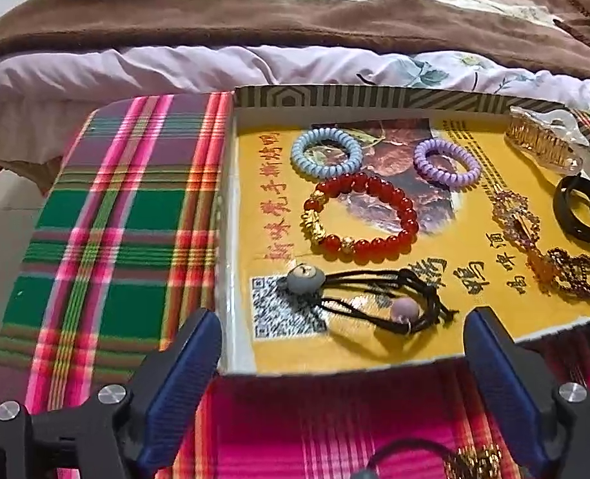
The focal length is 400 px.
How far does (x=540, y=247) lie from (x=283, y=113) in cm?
22.5

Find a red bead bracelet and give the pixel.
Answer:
(363, 219)

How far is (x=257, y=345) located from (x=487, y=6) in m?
1.09

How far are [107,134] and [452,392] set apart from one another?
324mm

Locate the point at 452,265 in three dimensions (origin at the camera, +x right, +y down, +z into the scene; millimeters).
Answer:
(95, 17, 227)

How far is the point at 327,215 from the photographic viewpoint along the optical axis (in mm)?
252

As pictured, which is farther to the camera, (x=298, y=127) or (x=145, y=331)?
(x=298, y=127)

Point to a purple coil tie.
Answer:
(447, 161)

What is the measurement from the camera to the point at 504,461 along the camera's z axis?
153 mm

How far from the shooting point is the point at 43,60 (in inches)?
18.02

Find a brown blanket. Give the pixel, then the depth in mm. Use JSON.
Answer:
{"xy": [318, 13], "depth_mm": 643}

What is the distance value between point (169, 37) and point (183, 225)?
0.42 metres

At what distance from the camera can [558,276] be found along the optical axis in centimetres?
21.4

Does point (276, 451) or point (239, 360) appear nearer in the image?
point (276, 451)

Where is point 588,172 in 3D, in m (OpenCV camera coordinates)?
(0.276, -0.059, 0.296)

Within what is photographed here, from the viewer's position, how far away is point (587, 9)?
92.8 centimetres

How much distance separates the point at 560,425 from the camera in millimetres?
63

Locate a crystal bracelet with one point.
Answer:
(514, 213)

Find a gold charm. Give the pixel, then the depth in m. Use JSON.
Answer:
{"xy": [476, 467], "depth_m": 0.149}

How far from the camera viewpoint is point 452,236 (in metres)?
0.24

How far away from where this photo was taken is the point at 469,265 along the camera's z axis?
8.93 inches

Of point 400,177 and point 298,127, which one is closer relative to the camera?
point 400,177

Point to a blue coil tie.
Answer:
[327,151]
